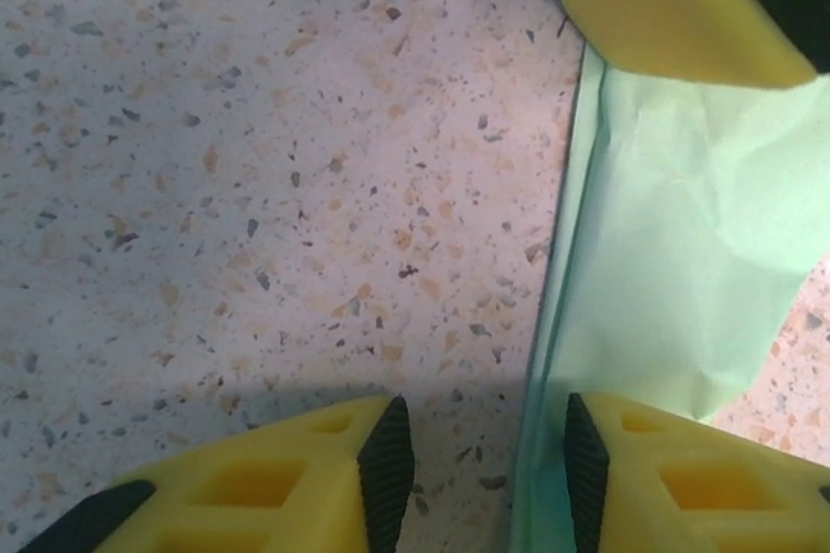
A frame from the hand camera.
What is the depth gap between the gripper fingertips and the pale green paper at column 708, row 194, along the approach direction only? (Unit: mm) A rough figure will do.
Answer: 20 millimetres
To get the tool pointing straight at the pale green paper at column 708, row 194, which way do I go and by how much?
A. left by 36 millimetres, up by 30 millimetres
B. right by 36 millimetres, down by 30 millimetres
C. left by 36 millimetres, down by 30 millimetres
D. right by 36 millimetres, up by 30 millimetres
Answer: D.
